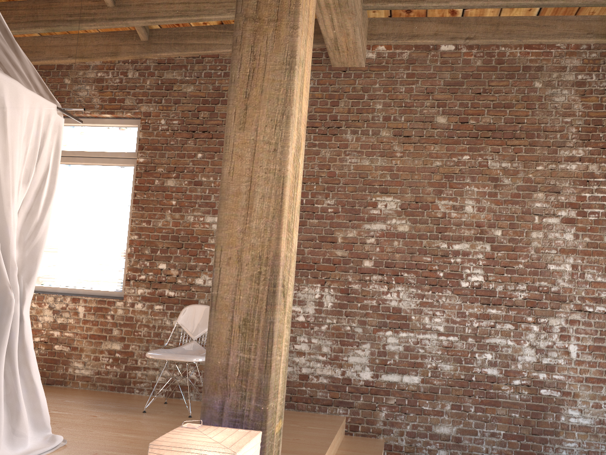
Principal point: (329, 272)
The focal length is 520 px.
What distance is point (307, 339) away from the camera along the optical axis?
4730mm

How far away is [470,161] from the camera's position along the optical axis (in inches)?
182

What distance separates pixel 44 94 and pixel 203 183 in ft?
6.14

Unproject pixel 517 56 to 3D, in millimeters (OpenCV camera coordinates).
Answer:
(1660, -1910, 4618)

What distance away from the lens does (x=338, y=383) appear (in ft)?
15.3

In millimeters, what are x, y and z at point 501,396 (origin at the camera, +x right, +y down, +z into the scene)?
(1477, 1057, 4456)

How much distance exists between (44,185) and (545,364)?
3992mm

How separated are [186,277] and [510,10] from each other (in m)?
3.74

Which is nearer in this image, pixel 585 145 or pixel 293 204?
pixel 293 204

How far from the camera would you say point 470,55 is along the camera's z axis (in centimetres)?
467

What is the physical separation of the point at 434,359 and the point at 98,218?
354 cm

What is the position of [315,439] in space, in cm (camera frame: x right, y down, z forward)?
(-10, 121, 380)

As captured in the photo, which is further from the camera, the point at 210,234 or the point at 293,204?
the point at 210,234

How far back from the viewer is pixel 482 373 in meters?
4.49

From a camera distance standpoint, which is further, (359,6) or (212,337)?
(359,6)

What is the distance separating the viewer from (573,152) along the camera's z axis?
4.50 metres

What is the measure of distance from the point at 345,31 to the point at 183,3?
1.46m

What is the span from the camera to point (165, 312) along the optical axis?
16.2ft

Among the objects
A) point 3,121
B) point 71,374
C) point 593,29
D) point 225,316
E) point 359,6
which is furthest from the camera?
point 71,374

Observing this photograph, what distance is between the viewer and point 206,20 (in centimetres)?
444

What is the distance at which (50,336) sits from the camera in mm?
5111

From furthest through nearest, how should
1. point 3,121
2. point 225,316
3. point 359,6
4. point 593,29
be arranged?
1. point 593,29
2. point 359,6
3. point 3,121
4. point 225,316

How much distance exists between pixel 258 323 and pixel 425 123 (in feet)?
10.6
